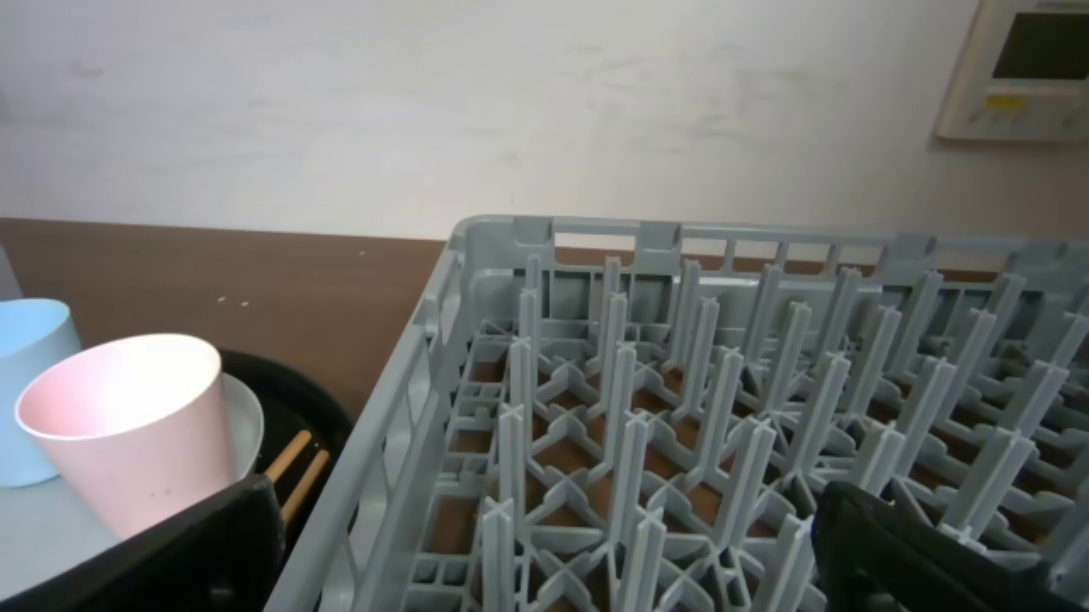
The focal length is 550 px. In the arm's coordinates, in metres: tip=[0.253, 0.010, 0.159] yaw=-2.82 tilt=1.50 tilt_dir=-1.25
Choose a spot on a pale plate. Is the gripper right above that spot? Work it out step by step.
Pale plate: at (55, 534)
Where the gripper would land: below the image
Error right in the image ≈ -0.244 m
Error up in the image ≈ 0.121 m
Image right, in the arm's axes = (cos(yaw), sin(yaw)) = (cos(-2.82), sin(-2.82)) = (-0.949, -0.316)
Image up, in the arm's axes = (-sin(yaw), cos(yaw)) = (0.316, -0.949)
Move = error right * image right + error up * image up = -0.244 * (-0.949, -0.316) + 0.121 * (0.316, -0.949) = (0.270, -0.038) m
Goal = tip + move = (0.253, 0.010) + (0.270, -0.038) = (0.523, -0.028) m
Length of the move = sqrt(0.270^2 + (-0.038)^2) = 0.273 m
Lined up (within 0.02 m)? 0.273 >= 0.02, so no
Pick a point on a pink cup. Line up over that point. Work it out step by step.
Pink cup: at (123, 408)
Where the gripper would land: below the image
Error right in the image ≈ -0.209 m
Error up in the image ≈ 0.151 m
Image right, in the arm's axes = (cos(yaw), sin(yaw)) = (cos(-2.82), sin(-2.82)) = (-0.949, -0.316)
Image up, in the arm's axes = (-sin(yaw), cos(yaw)) = (0.316, -0.949)
Move = error right * image right + error up * image up = -0.209 * (-0.949, -0.316) + 0.151 * (0.316, -0.949) = (0.246, -0.077) m
Goal = tip + move = (0.253, 0.010) + (0.246, -0.077) = (0.499, -0.067) m
Length of the move = sqrt(0.246^2 + (-0.077)^2) = 0.258 m
Lined up before the move (within 0.02 m)? 0.258 >= 0.02, so no
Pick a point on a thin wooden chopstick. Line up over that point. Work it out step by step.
Thin wooden chopstick: at (319, 461)
Where the gripper would land: below the image
Error right in the image ≈ -0.127 m
Error up in the image ≈ 0.171 m
Image right, in the arm's axes = (cos(yaw), sin(yaw)) = (cos(-2.82), sin(-2.82)) = (-0.949, -0.316)
Image up, in the arm's axes = (-sin(yaw), cos(yaw)) = (0.316, -0.949)
Move = error right * image right + error up * image up = -0.127 * (-0.949, -0.316) + 0.171 * (0.316, -0.949) = (0.175, -0.122) m
Goal = tip + move = (0.253, 0.010) + (0.175, -0.122) = (0.428, -0.112) m
Length of the move = sqrt(0.175^2 + (-0.122)^2) = 0.213 m
Lined up before the move (within 0.02 m)? 0.213 >= 0.02, so no
